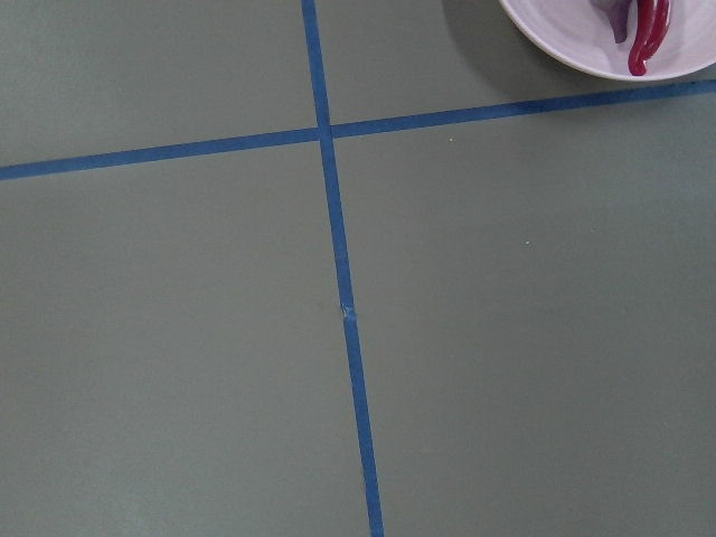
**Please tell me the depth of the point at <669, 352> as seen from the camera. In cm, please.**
39.5 centimeters

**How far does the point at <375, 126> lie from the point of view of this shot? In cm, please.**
38.8 centimeters

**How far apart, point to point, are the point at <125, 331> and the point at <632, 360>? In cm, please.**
38.2 centimeters

